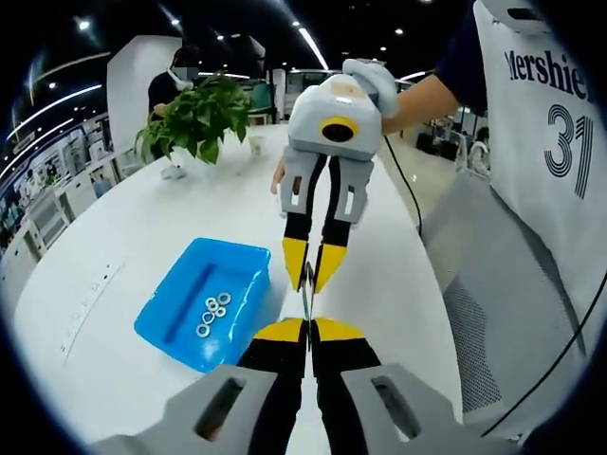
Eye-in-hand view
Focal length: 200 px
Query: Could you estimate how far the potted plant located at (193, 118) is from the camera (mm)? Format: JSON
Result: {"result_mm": 399}
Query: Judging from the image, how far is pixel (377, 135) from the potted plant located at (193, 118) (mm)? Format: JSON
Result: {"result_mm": 490}
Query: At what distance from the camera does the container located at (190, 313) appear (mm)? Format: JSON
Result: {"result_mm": 216}
